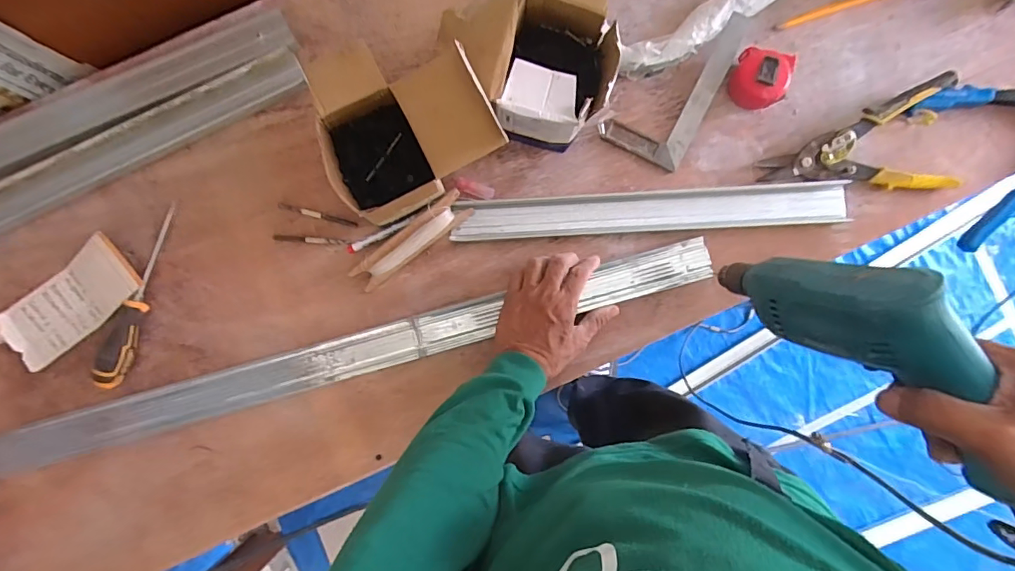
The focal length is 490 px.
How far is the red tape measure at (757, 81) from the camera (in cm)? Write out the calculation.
Opposite edges: (767, 49), (753, 110)
True span parallel to the image plane: about 7.6 cm
Apparent span = sqrt((767 - 753)^2 + (110 - 49)^2) = 63 px
Distance = focal length * true span / apparent span = 490 * 7.6 / 63 = 59.1 cm
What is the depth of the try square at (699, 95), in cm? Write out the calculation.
Opposite edges: (735, 12), (651, 162)
True span parallel to the image plane: about 20.9 cm
Apparent span = sqrt((735 - 651)^2 + (162 - 12)^2) = 172 px
Distance = focal length * true span / apparent span = 490 * 20.9 / 172 = 59.5 cm
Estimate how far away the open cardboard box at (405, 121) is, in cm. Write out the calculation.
Opposite edges: (321, 158), (480, 82)
True span parallel to the image plane: about 20.0 cm
Apparent span = sqrt((480 - 321)^2 + (158 - 82)^2) = 176 px
Distance = focal length * true span / apparent span = 490 * 20.0 / 176 = 55.7 cm
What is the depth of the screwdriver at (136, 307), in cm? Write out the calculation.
Opposite edges: (175, 208), (91, 378)
True span parallel to the image plane: about 22.6 cm
Apparent span = sqrt((175 - 91)^2 + (378 - 208)^2) = 190 px
Distance = focal length * true span / apparent span = 490 * 22.6 / 190 = 58.3 cm
